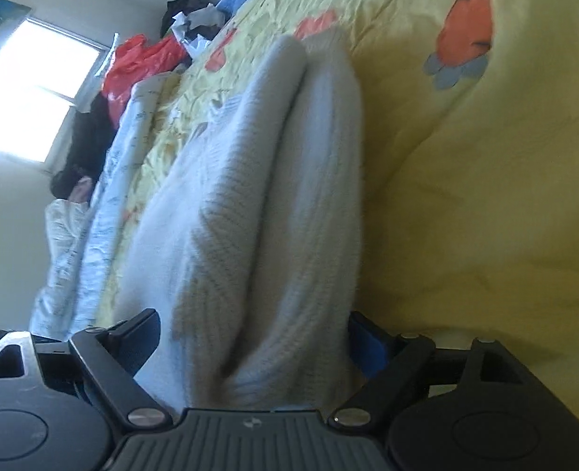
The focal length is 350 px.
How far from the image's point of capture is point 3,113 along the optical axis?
64.31 inches

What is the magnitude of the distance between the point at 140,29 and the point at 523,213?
116.23 inches

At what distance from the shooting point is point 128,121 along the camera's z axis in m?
0.736

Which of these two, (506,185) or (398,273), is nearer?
(506,185)

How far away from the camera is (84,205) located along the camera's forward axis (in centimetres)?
87.8

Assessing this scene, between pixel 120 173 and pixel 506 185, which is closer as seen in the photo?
pixel 506 185

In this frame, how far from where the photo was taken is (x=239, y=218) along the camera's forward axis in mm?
129

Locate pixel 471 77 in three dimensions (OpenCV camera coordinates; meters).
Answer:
(0.095, -0.079, 0.148)

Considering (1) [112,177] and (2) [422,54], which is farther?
(1) [112,177]

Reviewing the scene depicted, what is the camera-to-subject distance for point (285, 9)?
15.13 inches

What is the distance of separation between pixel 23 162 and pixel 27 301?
0.883 meters

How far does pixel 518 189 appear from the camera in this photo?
0.387 ft

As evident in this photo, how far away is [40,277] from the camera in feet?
5.572

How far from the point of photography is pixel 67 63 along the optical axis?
191.5cm

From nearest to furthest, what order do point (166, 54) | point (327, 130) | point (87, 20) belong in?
point (327, 130) → point (166, 54) → point (87, 20)

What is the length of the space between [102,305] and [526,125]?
0.700 metres

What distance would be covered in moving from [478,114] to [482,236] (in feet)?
0.195

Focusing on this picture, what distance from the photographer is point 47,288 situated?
0.692 metres

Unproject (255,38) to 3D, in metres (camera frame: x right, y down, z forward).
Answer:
(-0.041, -0.276, 0.436)

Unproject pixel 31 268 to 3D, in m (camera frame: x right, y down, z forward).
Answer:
(-1.524, 0.200, 1.673)

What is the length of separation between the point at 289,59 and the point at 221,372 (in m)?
0.148

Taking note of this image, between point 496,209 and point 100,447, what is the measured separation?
5.81 inches

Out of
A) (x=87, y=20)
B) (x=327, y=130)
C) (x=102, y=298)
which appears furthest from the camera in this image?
(x=87, y=20)
